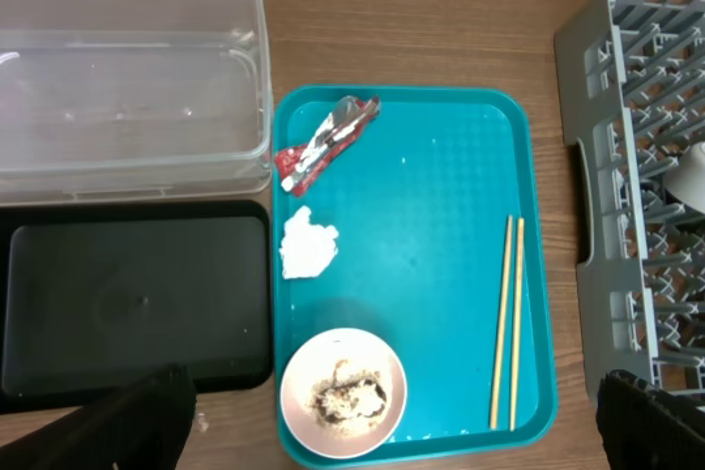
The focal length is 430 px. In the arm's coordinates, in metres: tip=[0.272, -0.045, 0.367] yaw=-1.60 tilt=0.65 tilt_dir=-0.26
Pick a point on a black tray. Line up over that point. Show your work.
Black tray: pixel (125, 286)
Where the gripper would land: (337, 328)
Offset right in the image ≈ -0.215 m
Offset up in the image ≈ 0.038 m
Image right, in the arm's axes = (cos(yaw), sin(yaw)) = (cos(-1.60), sin(-1.60)) = (-0.029, -1.000)
Image up, in the arm's axes = (-sin(yaw), cos(yaw)) = (1.000, -0.029)
Move = offset right * image right + offset up * image up = -0.215 * (-0.029, -1.000) + 0.038 * (1.000, -0.029) = (0.044, 0.214) m
Goal = tip + move = (0.272, -0.045) + (0.044, 0.214) = (0.316, 0.169) m
Length of the move = sqrt(0.044^2 + 0.214^2) = 0.218 m
Lined up before moving (within 0.02 m)? 0.218 >= 0.02, so no
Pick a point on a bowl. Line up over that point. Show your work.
Bowl: pixel (349, 345)
Where the gripper would land: (337, 328)
Offset right in the image ≈ 0.014 m
Offset up in the image ≈ -0.018 m
Image right, in the arm's axes = (cos(yaw), sin(yaw)) = (cos(-1.60), sin(-1.60)) = (-0.029, -1.000)
Image up, in the arm's axes = (-sin(yaw), cos(yaw)) = (1.000, -0.029)
Move = offset right * image right + offset up * image up = 0.014 * (-0.029, -1.000) + (-0.018) * (1.000, -0.029) = (-0.018, -0.013) m
Goal = tip + move = (0.272, -0.045) + (-0.018, -0.013) = (0.254, -0.058) m
Length of the move = sqrt((-0.018)^2 + (-0.013)^2) = 0.022 m
Lined up before moving (within 0.02 m)? 0.022 >= 0.02, so no
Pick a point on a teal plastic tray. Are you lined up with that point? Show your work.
Teal plastic tray: pixel (418, 193)
Where the gripper would land: (337, 328)
Offset right in the image ≈ 0.090 m
Offset up in the image ≈ 0.154 m
Image right, in the arm's axes = (cos(yaw), sin(yaw)) = (cos(-1.60), sin(-1.60)) = (-0.029, -1.000)
Image up, in the arm's axes = (-sin(yaw), cos(yaw)) = (1.000, -0.029)
Move = offset right * image right + offset up * image up = 0.090 * (-0.029, -1.000) + 0.154 * (1.000, -0.029) = (0.151, -0.094) m
Goal = tip + move = (0.272, -0.045) + (0.151, -0.094) = (0.423, -0.139) m
Length of the move = sqrt(0.151^2 + (-0.094)^2) = 0.178 m
Lined up (within 0.02 m)? 0.178 >= 0.02, so no
